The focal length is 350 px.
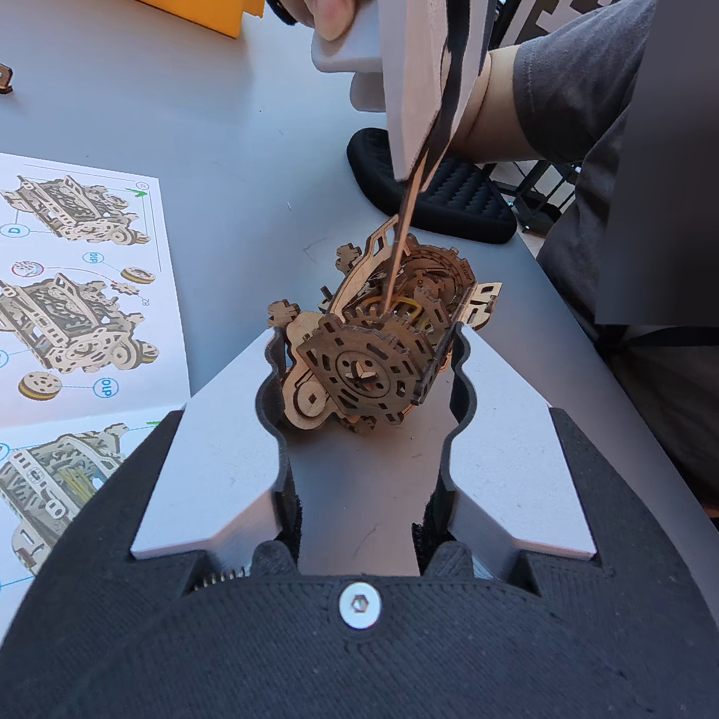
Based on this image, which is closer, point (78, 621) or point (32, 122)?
point (78, 621)

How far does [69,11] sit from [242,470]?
1.312 ft

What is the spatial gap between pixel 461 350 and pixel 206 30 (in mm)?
432

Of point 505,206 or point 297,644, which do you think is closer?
point 297,644

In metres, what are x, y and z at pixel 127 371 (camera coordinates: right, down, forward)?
(-0.095, 0.005, 0.150)

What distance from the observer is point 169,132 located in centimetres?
24.8

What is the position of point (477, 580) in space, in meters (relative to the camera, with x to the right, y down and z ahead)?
(0.018, 0.033, 0.053)

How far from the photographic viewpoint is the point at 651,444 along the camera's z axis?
27.8cm

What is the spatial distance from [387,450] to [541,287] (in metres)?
0.26

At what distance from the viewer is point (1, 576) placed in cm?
10.6

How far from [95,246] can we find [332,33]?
0.14 m

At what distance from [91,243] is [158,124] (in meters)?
0.13

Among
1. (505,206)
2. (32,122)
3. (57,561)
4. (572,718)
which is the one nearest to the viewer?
(572,718)

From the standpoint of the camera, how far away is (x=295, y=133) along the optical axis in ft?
1.03

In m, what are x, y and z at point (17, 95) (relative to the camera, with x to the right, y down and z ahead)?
(-0.195, -0.151, 0.212)

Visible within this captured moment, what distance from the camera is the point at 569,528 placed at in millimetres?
62

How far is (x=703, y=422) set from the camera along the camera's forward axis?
0.863 feet

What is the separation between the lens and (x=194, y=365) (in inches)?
6.53

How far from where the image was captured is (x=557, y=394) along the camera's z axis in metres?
0.26

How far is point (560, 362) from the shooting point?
0.947ft

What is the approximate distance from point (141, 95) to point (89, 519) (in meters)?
0.30

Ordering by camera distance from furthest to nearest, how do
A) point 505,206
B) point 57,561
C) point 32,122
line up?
point 505,206 > point 32,122 > point 57,561

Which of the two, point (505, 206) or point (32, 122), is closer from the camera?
point (32, 122)
